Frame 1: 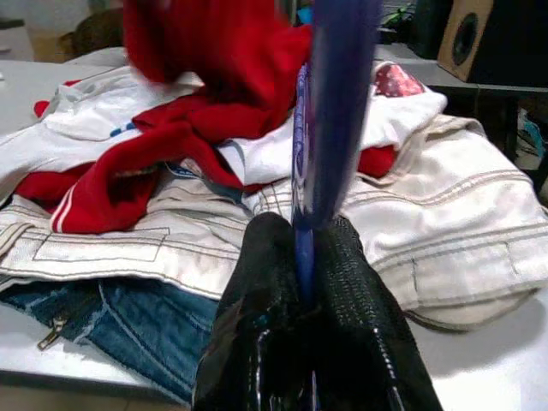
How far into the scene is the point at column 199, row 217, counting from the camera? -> 23.7 cm
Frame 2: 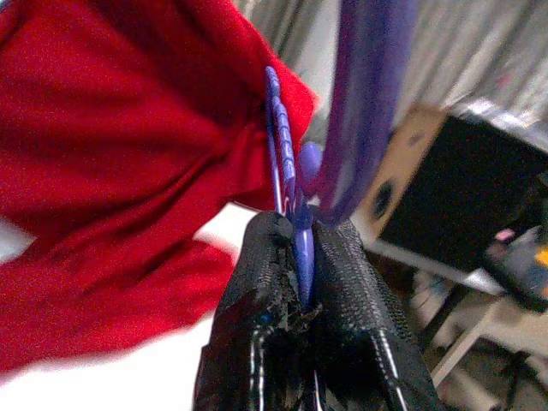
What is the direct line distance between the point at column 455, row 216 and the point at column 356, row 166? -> 89.8 cm
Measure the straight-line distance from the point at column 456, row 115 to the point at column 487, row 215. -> 26.2 cm
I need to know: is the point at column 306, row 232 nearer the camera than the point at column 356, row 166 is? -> no
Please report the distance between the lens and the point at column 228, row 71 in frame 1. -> 22.0 cm
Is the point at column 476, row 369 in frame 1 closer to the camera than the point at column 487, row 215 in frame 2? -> yes
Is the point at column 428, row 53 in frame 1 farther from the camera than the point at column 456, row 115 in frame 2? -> yes
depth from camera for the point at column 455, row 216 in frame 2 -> 83.8 cm
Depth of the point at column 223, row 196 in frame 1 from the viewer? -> 23.8 cm
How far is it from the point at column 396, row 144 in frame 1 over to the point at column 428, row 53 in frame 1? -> 97.4 cm
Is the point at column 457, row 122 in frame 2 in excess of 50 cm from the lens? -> yes
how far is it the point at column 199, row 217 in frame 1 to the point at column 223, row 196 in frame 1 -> 2.3 cm
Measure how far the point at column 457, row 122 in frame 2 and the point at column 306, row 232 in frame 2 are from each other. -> 84.2 cm
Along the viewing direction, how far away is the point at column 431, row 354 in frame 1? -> 19.9 cm
